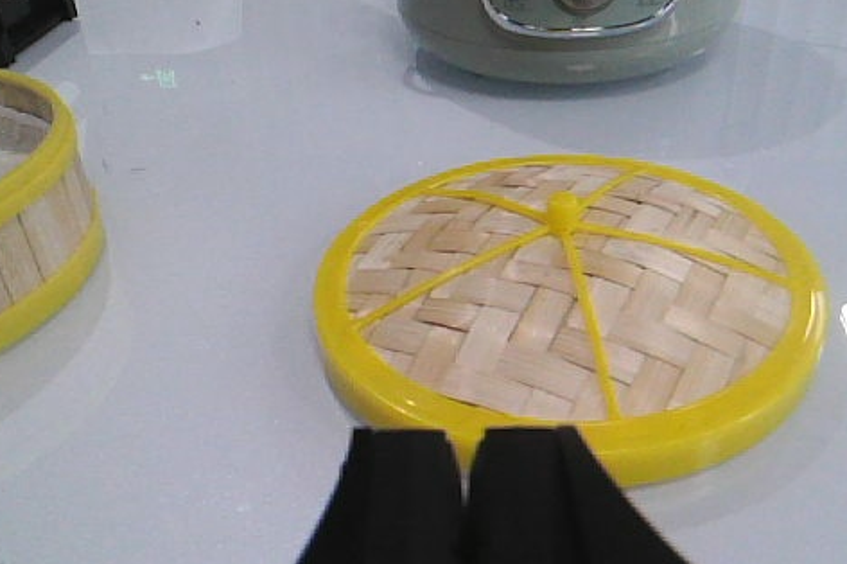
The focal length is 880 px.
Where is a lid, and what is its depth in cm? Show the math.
Position in the image: (623, 299)
Edge pixels: (317, 277), (818, 349)
Apparent size = √((818 - 317)² + (349 - 277)²) = 506 px
Actual size ≈ 20.9 cm
Distance from the camera = focal length × actual size / apparent size = 880 × 20.9 / 506 = 36.3 cm
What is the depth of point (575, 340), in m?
0.33
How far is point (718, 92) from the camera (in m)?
0.59
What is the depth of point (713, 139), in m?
0.54
